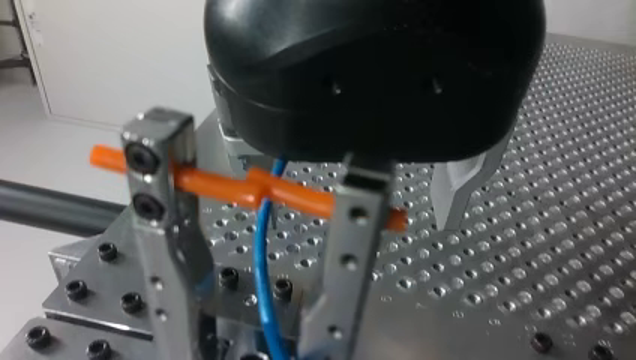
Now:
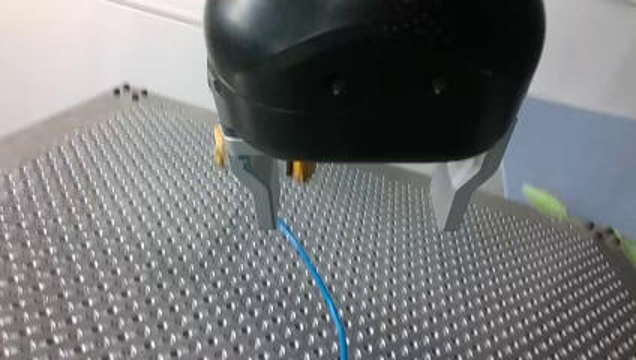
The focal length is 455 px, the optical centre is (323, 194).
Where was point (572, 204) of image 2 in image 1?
out of view
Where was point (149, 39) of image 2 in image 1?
out of view
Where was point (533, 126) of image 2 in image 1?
out of view
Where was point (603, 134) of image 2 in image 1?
out of view
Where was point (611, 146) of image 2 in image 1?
out of view
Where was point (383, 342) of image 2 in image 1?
out of view
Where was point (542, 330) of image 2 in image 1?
out of view
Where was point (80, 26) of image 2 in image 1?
out of view
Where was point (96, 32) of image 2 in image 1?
out of view
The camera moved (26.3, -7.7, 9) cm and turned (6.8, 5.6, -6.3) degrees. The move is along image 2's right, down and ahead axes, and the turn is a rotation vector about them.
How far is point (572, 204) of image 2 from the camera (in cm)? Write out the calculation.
Match in image 1: out of view, so can't triangulate
Estimated depth ≈ 80.1 cm
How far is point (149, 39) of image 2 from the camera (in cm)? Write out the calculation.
Match in image 1: out of view, so can't triangulate
Estimated depth ≈ 116.8 cm
